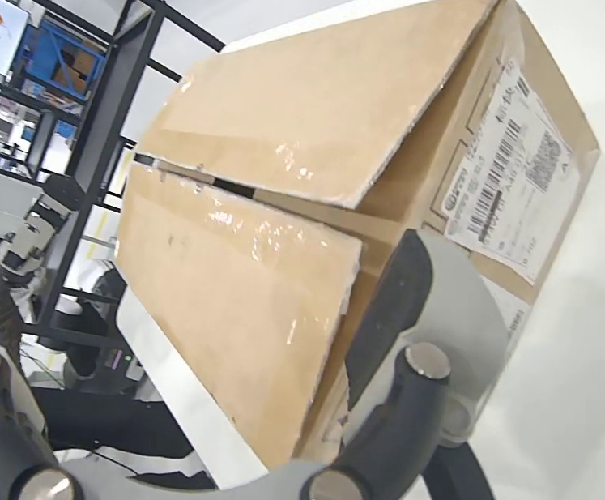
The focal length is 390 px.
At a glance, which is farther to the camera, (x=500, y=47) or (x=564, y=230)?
(x=564, y=230)

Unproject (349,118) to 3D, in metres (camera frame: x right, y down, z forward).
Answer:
(0.023, -0.062, 0.195)

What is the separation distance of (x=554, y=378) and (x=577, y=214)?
105 millimetres

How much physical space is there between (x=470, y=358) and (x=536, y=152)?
0.181 metres

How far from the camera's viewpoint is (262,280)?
8.81 inches

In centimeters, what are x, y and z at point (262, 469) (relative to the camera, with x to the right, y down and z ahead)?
(-4.1, 22.3, 41.0)

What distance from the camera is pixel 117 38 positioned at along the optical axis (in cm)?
93.7

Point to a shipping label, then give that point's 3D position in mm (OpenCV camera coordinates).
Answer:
(513, 169), at (105, -40, 218)

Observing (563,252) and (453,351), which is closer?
(453,351)

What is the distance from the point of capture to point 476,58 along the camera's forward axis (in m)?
0.173

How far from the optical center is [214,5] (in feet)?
7.677

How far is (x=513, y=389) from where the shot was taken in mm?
290

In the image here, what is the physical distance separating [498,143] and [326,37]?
11.6 centimetres

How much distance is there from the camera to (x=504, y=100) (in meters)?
0.195

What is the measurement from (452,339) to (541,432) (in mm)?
237

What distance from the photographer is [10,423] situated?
0.062 m

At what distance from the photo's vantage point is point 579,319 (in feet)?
0.902

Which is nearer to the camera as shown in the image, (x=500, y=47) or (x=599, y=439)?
(x=500, y=47)
